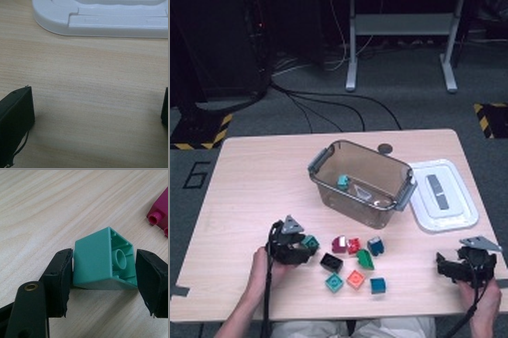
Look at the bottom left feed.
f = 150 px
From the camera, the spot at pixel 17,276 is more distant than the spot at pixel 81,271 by 0.027m.
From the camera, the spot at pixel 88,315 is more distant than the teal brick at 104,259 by 0.024m.
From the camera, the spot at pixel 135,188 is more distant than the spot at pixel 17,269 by 0.032m.
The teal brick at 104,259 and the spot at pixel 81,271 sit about 0.016m from each other.
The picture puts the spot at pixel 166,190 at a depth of 0.111m.
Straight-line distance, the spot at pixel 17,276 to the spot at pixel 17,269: 0.005m.
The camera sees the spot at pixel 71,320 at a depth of 0.099m.
